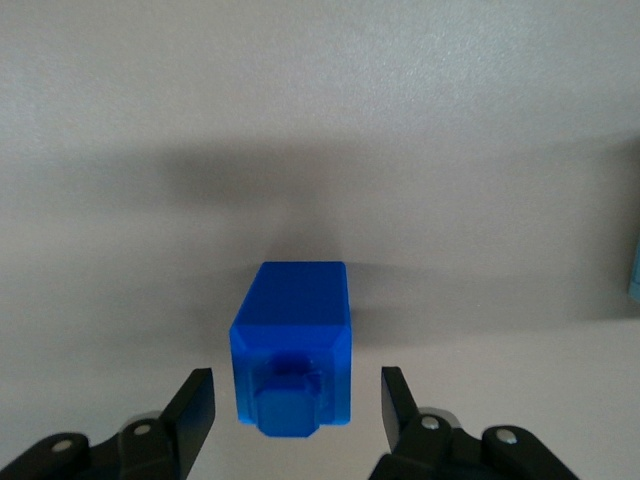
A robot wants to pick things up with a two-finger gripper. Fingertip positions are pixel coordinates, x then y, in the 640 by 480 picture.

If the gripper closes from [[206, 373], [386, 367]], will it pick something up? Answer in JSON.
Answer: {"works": true}

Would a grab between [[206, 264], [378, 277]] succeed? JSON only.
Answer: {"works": false, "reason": "misses"}

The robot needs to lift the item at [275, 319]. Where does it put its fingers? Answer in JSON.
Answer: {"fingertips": [[215, 351], [375, 352]]}

